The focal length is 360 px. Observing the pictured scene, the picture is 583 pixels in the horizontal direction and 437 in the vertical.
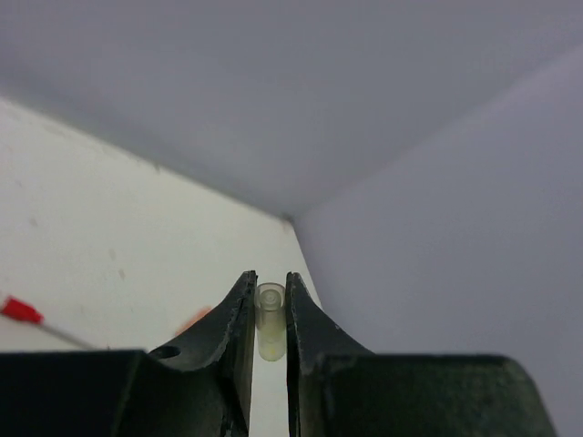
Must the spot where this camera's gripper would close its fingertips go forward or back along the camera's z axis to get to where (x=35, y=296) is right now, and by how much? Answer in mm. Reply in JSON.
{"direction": "forward", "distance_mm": 177}

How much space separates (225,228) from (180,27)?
1.079ft

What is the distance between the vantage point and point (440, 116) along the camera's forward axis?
820 mm

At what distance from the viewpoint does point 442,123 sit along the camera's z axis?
838mm

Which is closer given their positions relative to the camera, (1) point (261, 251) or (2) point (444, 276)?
(1) point (261, 251)

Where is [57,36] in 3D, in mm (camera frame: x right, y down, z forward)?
(-278, -214, 408)

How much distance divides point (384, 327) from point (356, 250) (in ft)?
0.645

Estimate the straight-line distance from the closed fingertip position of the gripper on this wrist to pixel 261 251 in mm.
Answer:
576

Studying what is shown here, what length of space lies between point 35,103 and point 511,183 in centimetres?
85.7

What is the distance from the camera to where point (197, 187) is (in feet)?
2.085

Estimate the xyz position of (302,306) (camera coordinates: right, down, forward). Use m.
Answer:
(0.002, 0.025, 0.106)

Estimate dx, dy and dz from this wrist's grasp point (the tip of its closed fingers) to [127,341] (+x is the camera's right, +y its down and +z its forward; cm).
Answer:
(-17.5, 10.6, 23.1)

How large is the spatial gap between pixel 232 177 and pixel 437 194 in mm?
477

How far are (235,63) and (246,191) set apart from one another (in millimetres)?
317

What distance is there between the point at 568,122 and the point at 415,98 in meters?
0.324

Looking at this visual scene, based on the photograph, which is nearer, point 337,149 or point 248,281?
point 248,281

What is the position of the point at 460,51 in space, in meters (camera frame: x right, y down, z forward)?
(0.302, -0.314, 0.650)

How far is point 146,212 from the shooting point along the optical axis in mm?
498

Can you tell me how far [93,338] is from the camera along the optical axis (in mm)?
351

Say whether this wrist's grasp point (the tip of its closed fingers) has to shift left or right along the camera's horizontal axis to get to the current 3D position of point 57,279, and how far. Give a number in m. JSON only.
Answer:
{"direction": "left", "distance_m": 0.230}

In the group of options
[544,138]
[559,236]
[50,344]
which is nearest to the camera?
[50,344]

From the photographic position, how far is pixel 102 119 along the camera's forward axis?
0.519 meters

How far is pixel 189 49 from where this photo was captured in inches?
18.72

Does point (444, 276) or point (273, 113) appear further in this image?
point (444, 276)

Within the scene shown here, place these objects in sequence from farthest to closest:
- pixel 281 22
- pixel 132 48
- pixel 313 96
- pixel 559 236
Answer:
pixel 559 236, pixel 313 96, pixel 281 22, pixel 132 48

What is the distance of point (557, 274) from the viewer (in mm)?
688

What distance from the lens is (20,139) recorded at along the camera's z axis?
390 millimetres
